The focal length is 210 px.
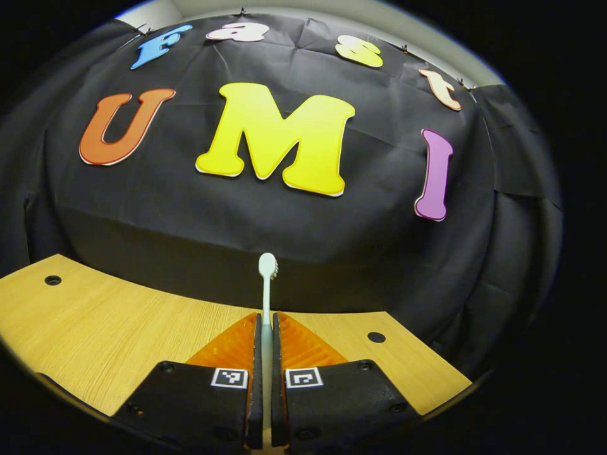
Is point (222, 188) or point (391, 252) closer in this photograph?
point (222, 188)

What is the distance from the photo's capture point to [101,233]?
300 mm

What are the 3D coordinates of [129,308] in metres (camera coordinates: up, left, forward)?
(-0.179, 0.327, 0.250)

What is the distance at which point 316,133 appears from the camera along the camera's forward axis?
439 mm

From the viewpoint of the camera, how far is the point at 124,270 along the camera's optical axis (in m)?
0.328

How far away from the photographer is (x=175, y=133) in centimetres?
34.9

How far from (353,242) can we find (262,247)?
224 mm

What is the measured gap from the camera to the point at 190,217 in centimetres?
37.8

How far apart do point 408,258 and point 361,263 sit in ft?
0.534

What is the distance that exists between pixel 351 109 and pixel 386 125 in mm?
114

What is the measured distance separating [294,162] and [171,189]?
0.285m

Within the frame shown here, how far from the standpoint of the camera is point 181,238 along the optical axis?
0.373m

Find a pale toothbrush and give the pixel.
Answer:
[267, 278]

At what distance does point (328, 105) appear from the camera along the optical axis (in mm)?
436

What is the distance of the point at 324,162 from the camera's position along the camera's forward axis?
0.452m

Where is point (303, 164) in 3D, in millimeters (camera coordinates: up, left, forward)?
(162, -4, 441)

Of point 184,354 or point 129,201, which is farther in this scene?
point 129,201
